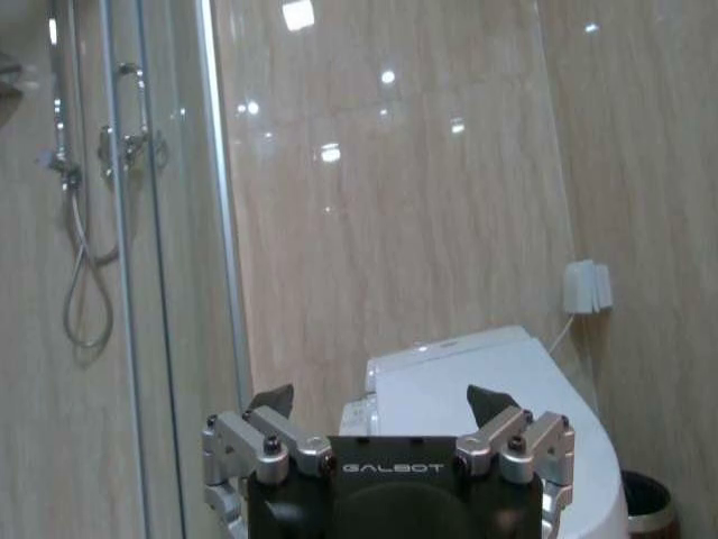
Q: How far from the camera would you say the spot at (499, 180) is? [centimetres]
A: 117.5 centimetres.
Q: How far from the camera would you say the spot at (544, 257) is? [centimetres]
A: 115.0 centimetres.
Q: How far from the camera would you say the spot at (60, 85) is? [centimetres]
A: 121.0 centimetres.
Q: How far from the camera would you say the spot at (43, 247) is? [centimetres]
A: 117.2 centimetres.
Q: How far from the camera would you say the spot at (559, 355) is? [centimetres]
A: 111.1 centimetres.
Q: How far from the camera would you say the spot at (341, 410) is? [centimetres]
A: 112.1 centimetres.
